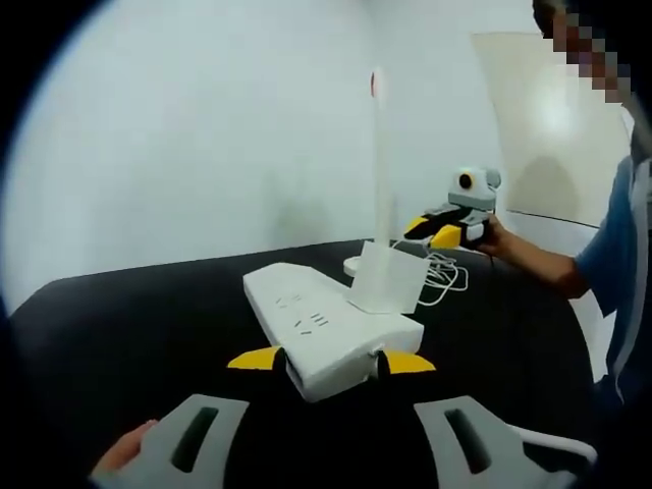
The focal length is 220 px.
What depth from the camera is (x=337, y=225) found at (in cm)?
74.5

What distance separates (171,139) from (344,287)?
0.526m

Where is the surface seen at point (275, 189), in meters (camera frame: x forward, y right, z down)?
(0.575, -0.161, -0.173)

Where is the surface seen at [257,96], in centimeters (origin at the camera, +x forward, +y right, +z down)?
(47.4, -21.7, -44.6)

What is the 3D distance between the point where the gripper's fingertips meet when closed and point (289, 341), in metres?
0.026

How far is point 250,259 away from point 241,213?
136mm

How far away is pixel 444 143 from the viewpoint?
0.614 metres

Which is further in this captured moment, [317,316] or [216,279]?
[216,279]

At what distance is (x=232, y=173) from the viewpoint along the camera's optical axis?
487 mm

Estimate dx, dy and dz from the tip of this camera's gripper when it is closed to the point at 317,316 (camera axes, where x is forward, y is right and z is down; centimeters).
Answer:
(2.9, -0.9, -0.3)

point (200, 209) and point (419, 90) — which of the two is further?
point (419, 90)

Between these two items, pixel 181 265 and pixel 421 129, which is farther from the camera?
pixel 421 129

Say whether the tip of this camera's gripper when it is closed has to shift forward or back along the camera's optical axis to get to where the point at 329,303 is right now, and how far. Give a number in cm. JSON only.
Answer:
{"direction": "forward", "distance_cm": 4.6}

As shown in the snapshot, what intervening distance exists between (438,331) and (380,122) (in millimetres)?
377

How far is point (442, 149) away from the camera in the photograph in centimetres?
62.6

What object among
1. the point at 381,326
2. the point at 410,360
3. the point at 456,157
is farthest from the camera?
the point at 456,157

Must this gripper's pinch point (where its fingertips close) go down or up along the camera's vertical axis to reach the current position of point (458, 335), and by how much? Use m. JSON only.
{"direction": "down", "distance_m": 0.030}

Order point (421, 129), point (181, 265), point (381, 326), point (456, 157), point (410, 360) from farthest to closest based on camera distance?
point (421, 129)
point (456, 157)
point (181, 265)
point (381, 326)
point (410, 360)

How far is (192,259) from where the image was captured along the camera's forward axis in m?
0.452

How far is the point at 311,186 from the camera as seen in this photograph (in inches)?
25.58

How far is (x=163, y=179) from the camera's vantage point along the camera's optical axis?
371 millimetres

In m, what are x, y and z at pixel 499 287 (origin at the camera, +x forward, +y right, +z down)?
(0.280, 0.282, 0.061)

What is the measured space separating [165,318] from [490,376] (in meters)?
0.306

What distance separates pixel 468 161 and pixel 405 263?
64.4cm

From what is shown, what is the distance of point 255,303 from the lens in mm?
194

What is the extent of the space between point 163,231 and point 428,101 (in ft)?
3.114

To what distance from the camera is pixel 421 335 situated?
0.487 feet
